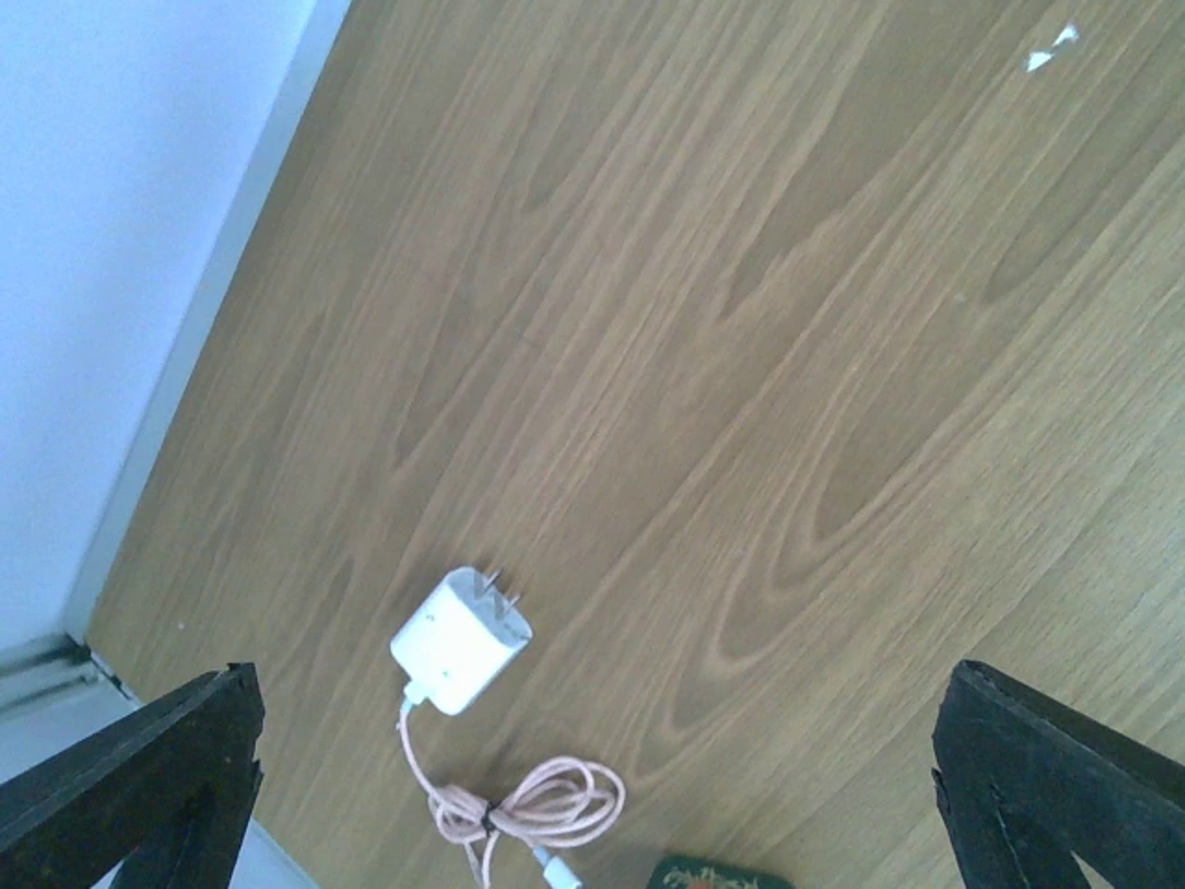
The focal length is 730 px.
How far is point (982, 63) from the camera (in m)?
0.234
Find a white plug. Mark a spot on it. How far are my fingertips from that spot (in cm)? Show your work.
Where the fingertips would meet: at (595, 712), depth ≈ 9.5 cm
White plug: at (461, 639), depth ≈ 28.9 cm
Forward = object depth - fingertip depth = 28.9 - 9.5 = 19.4 cm
Right of the fingertips ≈ -5.2 cm
Down from the fingertips ≈ 4.0 cm
Total distance = √(forward² + right² + down²) = √(19.4² + (-5.2)² + 4.0²) = 20.5 cm
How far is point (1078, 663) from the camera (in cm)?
23.6
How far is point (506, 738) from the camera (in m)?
0.317
